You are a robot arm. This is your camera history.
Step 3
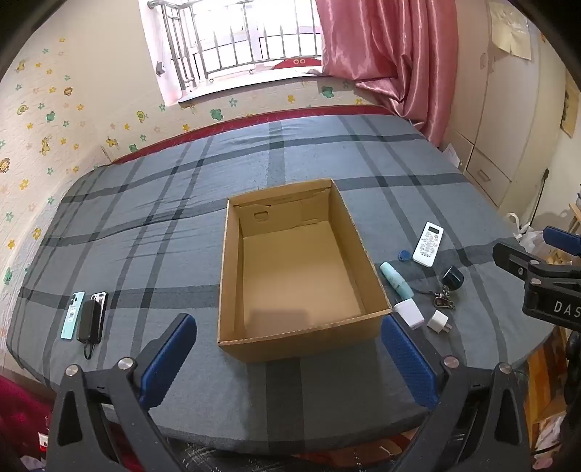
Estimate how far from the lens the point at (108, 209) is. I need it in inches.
28.6
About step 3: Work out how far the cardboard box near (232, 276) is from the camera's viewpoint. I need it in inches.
13.8
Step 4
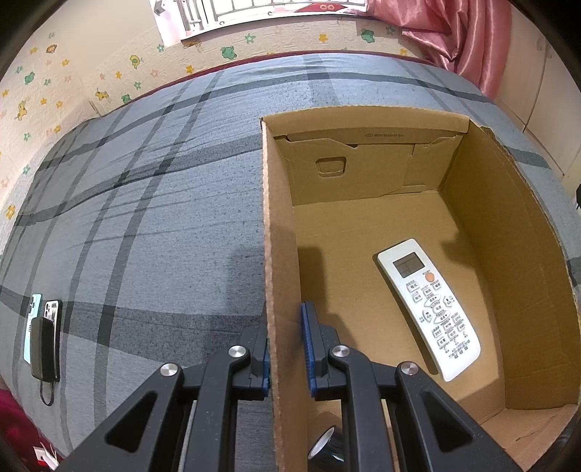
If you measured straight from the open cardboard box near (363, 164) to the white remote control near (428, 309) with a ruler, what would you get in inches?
5.9
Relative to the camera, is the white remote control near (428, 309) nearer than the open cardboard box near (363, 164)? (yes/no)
yes
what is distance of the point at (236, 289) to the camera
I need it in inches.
8.3
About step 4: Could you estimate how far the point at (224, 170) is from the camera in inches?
12.0
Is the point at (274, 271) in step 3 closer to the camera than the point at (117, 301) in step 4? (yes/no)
no
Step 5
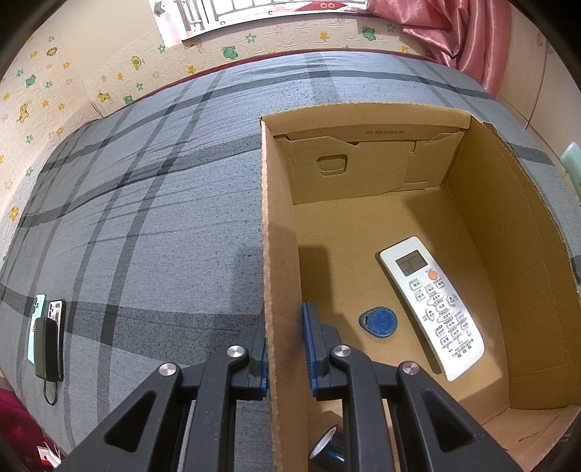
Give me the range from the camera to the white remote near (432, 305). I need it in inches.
6.0
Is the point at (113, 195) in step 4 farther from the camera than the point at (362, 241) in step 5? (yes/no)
yes
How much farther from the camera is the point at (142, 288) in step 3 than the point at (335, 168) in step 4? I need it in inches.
9.7
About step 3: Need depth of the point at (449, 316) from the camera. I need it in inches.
12.6
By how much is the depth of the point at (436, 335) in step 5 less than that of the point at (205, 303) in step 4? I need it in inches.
2.8
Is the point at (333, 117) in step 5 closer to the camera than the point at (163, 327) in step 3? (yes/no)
yes
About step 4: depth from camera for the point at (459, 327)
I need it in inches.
5.4
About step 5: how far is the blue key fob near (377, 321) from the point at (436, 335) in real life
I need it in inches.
2.1
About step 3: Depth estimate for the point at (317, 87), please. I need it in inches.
42.4
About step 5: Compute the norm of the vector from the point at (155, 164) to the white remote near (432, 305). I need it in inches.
19.0
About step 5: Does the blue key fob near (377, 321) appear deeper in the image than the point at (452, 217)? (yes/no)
no
